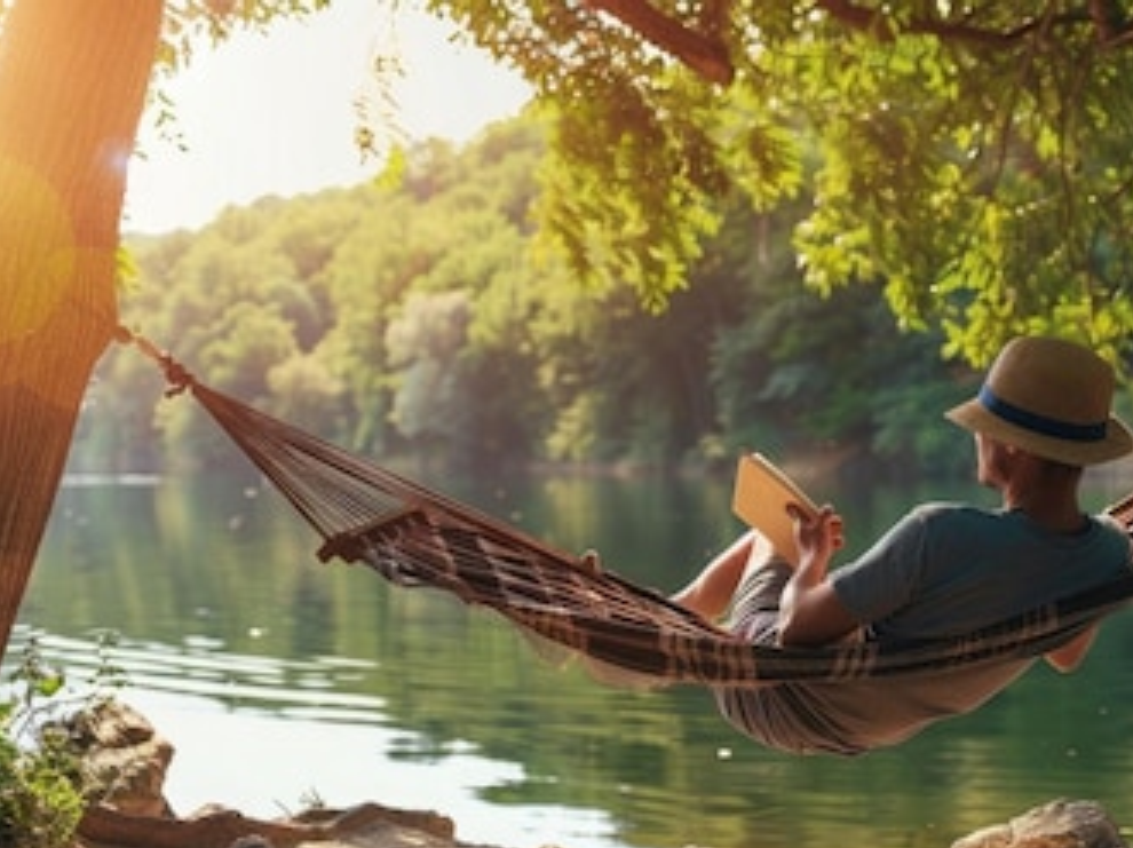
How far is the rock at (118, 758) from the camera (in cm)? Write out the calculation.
Endpoints: (116, 699), (117, 811)
True size ≈ 28.0 cm
Apparent size = √((117 - 116)² + (811 - 699)²) = 112 px
Focal length ≈ 2280 px
Depth = focal length × true size / apparent size = 2280 × 28.0 / 112 = 570.0 cm
